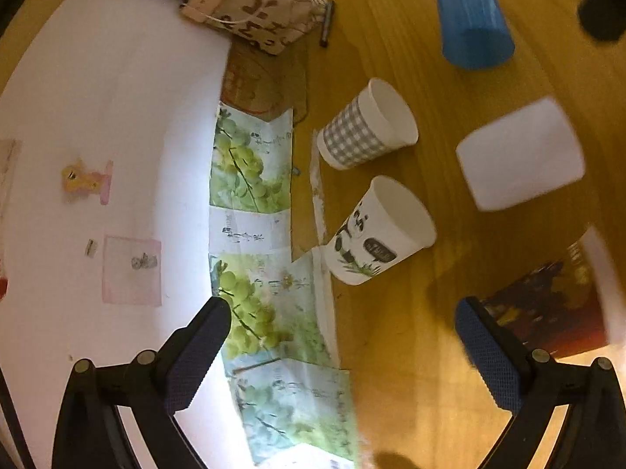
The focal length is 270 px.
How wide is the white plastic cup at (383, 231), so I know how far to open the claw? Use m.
Maybe 0.058 metres.
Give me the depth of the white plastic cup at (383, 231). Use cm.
Its depth is about 20.0 centimetres.
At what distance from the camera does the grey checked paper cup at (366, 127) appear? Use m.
Close to 0.224 metres.
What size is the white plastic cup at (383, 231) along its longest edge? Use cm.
Approximately 10.3 centimetres.
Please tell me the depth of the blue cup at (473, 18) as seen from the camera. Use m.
I'd estimate 0.160 metres.
